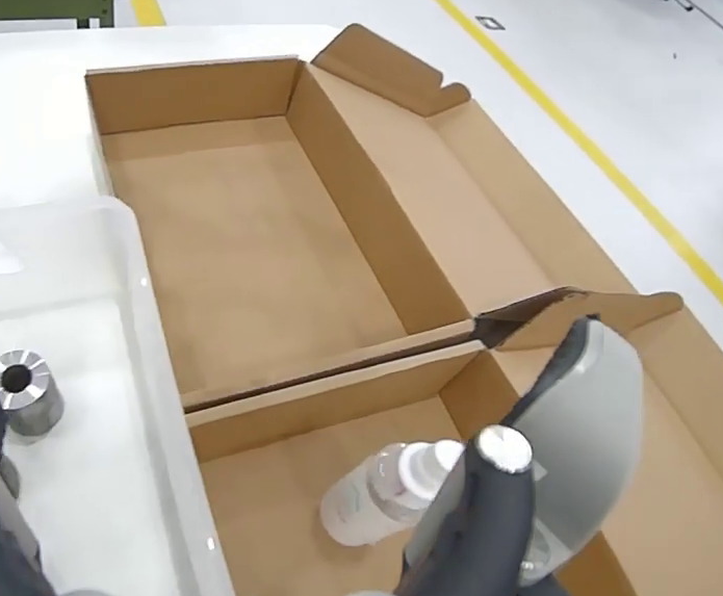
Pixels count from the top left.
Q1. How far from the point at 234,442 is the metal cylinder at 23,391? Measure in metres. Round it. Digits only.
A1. 0.13

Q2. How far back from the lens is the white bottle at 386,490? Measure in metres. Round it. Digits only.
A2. 0.24

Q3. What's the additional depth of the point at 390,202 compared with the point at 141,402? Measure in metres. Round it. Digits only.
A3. 0.09

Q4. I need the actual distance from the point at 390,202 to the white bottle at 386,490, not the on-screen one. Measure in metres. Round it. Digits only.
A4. 0.24

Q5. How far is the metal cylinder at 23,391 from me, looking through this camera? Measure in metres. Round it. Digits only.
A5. 0.25

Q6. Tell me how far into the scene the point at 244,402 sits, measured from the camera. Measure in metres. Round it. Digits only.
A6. 0.27

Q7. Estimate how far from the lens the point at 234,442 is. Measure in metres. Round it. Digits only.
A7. 0.30

